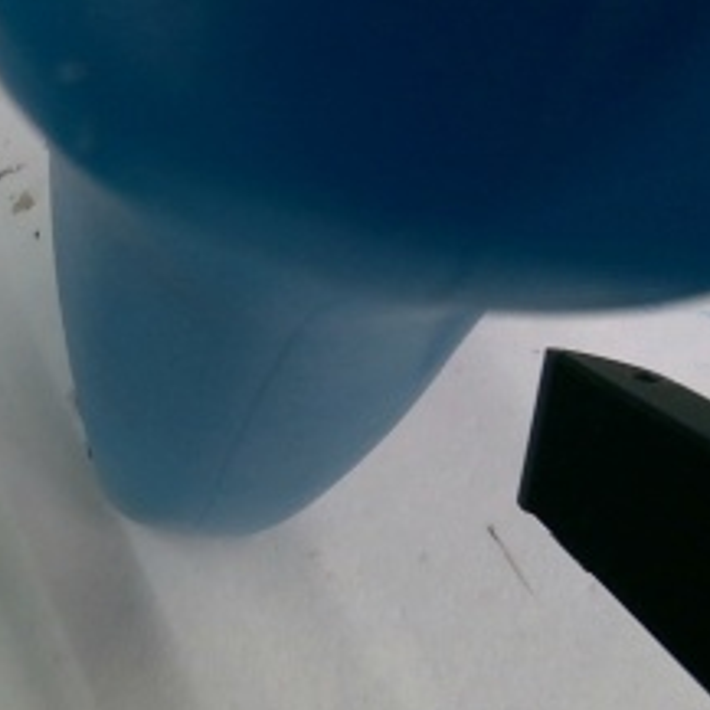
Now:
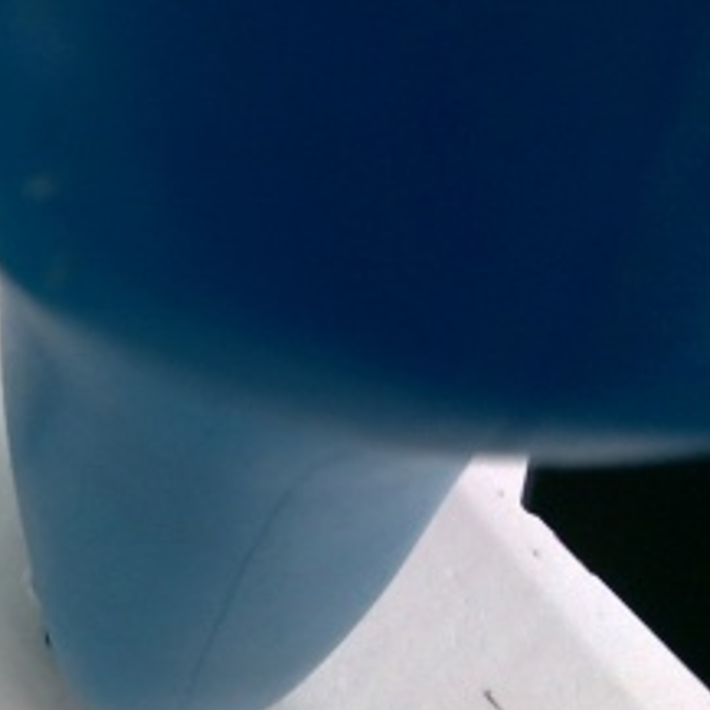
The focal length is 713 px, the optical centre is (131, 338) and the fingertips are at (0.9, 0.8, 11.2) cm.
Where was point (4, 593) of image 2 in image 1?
[53, 410]
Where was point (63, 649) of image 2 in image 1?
[103, 460]
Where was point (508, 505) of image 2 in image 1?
[534, 362]
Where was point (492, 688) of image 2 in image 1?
[496, 524]
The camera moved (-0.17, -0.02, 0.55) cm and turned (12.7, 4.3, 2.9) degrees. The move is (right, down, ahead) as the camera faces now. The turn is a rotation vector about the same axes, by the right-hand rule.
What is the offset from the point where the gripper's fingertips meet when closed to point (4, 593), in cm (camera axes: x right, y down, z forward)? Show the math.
Match in image 1: (53, 410)
Lens distortion: small
With the camera's turn undone = (53, 410) rotated by (-12.7, -4.3, -2.9) degrees = (1, 584)
Shift in y = 584 − 593 = -9 px, too small to triangulate
Estimated depth ≈ 15.1 cm
Right of the camera = (x − centre x) × depth ÷ focal length = (4 − 131) × 15.1 ÷ 713 = -2.7 cm
Down from the camera = (y − centre y) × depth ÷ focal length = (593 − 338) × 15.1 ÷ 713 = 5.4 cm
From the fingertips = (right, down, depth) − fingertips = (-2.7, 5.4, 15.1) − (0.9, 0.8, 11.2) = (-3.6, 4.6, 3.9) cm
Between the fingers? no
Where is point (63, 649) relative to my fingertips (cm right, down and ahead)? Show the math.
Match in image 1: (103, 460)
Lens distortion: small, but the parallax is too slight for a reliable depth
Estimated depth ≈ 12.6 cm
Right of the camera = (x − centre x) × depth ÷ focal length = (63 − 131) × 12.6 ÷ 713 = -1.2 cm
Down from the camera = (y − centre y) × depth ÷ focal length = (649 − 338) × 12.6 ÷ 713 = 5.5 cm
From the fingertips = (right, down, depth) − fingertips = (-1.2, 5.5, 12.6) − (0.9, 0.8, 11.2) = (-2.1, 4.7, 1.4) cm
Between the fingers? no
